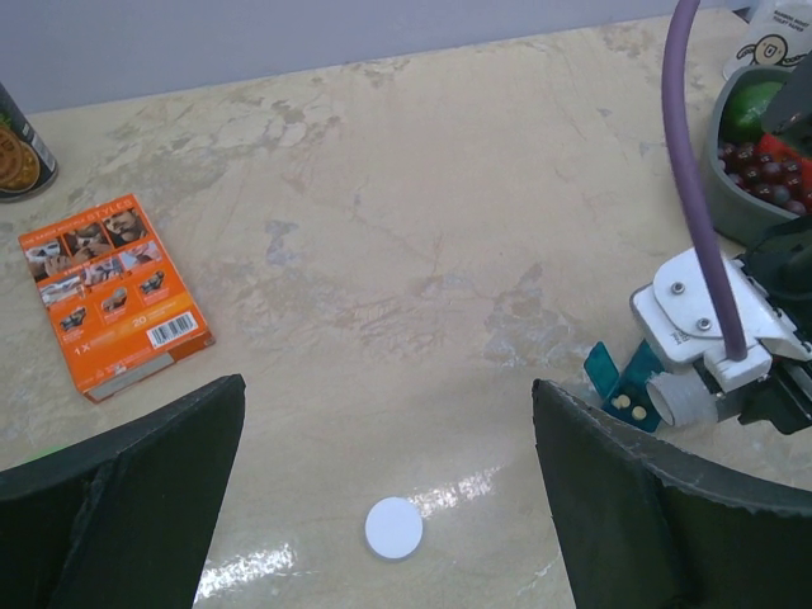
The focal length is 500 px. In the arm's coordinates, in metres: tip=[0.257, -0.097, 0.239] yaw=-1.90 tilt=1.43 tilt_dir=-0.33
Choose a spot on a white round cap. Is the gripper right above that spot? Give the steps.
White round cap: at (393, 527)
Where the gripper would land: (389, 526)
Error right in the picture ≈ 0.003 m
Error up in the picture ≈ 0.000 m
Picture right, in the arm's axes = (cos(yaw), sin(yaw)) = (cos(-1.90), sin(-1.90)) = (-0.323, -0.946)
Picture up, in the arm's axes = (-sin(yaw), cos(yaw)) = (0.946, -0.323)
Move = error right · picture right + error up · picture up = 0.003 · (-0.323, -0.946) + 0.000 · (0.946, -0.323) = (-0.001, -0.003) m
New position = tip + move = (0.257, -0.097) + (-0.001, -0.003) = (0.256, -0.100) m
Length of the move = √((-0.001)² + (-0.003)²) = 0.003 m
Lined up (within 0.02 m)? 0.003 < 0.02, so yes
